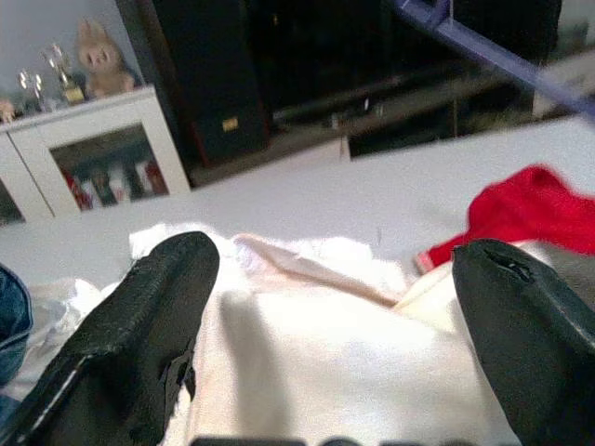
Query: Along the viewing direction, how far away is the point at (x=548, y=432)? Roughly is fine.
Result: Roughly 3 inches.
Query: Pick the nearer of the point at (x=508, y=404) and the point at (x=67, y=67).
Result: The point at (x=508, y=404).
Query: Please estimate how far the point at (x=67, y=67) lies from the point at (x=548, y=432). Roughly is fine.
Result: Roughly 58 inches.
